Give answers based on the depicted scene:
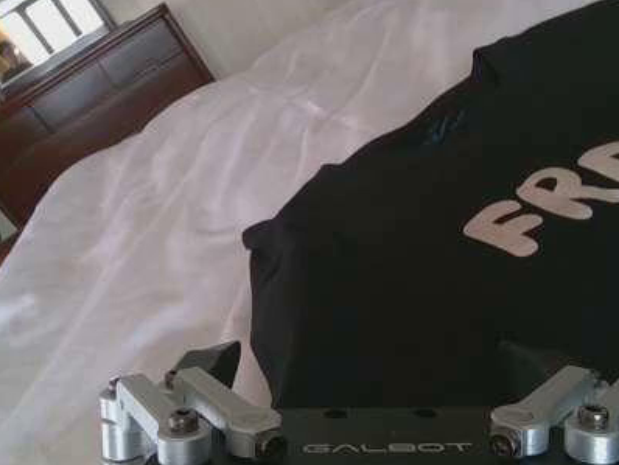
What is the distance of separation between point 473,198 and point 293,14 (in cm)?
332.5

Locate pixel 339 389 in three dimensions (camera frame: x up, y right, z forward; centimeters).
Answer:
(-6.7, 1.3, 26.3)

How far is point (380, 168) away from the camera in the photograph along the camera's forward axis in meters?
0.450

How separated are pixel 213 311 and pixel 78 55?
2682 mm

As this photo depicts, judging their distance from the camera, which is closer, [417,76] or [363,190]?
[363,190]

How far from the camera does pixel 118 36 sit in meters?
2.792

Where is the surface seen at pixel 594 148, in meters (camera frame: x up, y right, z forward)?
(0.047, 0.158, 0.331)

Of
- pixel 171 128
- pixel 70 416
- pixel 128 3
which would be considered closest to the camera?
pixel 70 416

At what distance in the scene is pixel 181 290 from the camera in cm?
48.8

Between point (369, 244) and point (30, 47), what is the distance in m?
3.234

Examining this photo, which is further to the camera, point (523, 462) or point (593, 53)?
point (593, 53)

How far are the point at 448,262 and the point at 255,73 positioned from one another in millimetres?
961

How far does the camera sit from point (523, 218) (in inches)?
11.89

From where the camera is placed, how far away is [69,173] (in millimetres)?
1358

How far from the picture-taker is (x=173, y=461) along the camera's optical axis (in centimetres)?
12.5

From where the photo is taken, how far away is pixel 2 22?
303.7 cm

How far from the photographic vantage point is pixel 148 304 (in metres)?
0.487

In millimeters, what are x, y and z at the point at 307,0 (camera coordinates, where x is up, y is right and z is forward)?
(1311, -11, 3427)

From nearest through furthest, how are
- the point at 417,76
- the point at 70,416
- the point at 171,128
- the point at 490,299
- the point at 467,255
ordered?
the point at 490,299 < the point at 467,255 < the point at 70,416 < the point at 417,76 < the point at 171,128

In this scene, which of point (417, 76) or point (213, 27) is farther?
point (213, 27)

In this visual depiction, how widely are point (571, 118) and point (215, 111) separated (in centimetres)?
77.6

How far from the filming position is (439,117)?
46.3cm

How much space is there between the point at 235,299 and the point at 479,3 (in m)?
0.491
